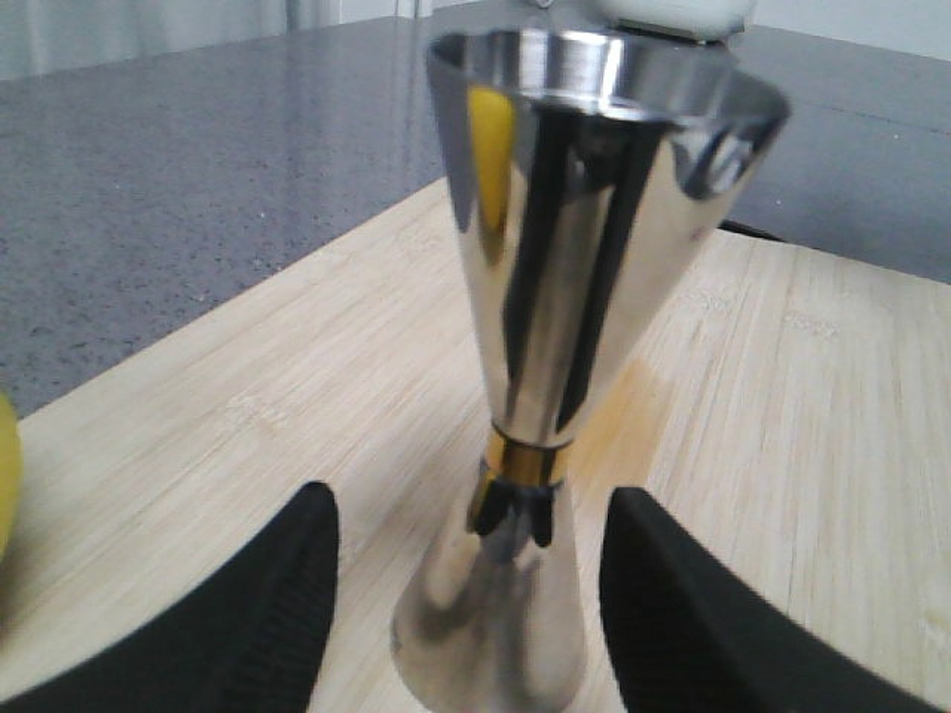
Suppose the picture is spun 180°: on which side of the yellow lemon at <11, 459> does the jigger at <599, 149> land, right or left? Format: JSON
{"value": "left"}
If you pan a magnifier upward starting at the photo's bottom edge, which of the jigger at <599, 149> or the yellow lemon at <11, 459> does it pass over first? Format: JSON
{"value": "the yellow lemon"}
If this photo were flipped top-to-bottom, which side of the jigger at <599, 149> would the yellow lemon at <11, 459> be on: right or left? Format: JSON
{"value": "left"}
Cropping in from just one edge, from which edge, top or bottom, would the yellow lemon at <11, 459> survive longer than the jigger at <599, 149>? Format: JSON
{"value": "top"}
